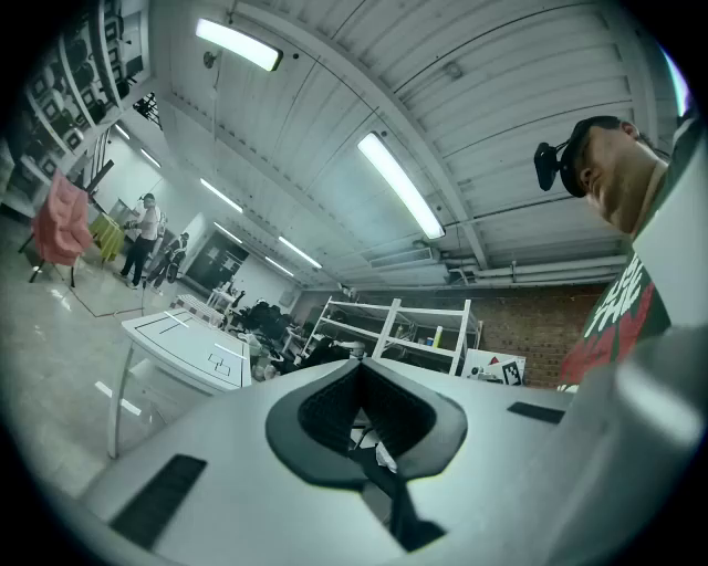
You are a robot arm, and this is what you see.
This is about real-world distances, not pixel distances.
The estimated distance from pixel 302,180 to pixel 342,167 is 0.8 m.
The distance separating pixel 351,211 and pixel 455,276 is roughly 1.9 m.
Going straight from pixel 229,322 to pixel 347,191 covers 5.1 m.
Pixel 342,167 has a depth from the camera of 1.9 m.
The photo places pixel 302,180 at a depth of 2.3 m.
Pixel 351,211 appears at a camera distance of 2.5 m.
